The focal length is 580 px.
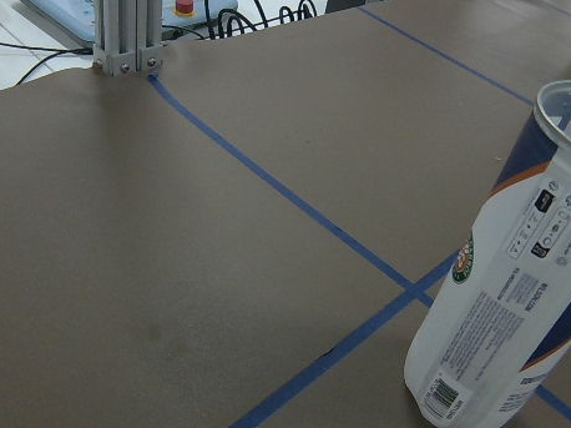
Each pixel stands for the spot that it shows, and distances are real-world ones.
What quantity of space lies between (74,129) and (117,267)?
0.574 feet

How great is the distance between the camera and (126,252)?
429 mm

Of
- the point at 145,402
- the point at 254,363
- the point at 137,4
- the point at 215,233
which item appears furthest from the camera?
the point at 137,4

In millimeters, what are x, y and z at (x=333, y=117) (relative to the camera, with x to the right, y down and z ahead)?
(52, -103, 620)

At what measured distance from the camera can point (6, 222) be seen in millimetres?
431

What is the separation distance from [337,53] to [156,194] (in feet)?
1.189

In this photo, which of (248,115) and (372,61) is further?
(372,61)

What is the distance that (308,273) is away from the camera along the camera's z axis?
443 mm

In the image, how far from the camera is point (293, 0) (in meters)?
1.112

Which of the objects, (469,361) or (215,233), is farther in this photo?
(215,233)

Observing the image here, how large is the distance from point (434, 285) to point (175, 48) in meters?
0.406

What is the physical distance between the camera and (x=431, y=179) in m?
0.565

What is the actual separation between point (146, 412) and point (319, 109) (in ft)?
1.270

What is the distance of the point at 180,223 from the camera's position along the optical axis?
1.510ft

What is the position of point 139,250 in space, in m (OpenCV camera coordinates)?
(-0.109, 0.027, 0.433)

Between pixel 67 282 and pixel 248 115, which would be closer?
pixel 67 282

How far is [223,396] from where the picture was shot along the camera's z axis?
356 millimetres

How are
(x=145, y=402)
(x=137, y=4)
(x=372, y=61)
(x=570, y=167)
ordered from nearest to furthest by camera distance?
(x=570, y=167) < (x=145, y=402) < (x=137, y=4) < (x=372, y=61)

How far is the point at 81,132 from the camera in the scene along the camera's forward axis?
525 millimetres

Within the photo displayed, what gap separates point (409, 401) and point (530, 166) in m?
0.190

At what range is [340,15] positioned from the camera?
0.831 m

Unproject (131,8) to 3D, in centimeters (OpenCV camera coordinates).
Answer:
(-15.0, -20.1, 56.7)

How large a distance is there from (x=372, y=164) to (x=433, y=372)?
0.884 ft
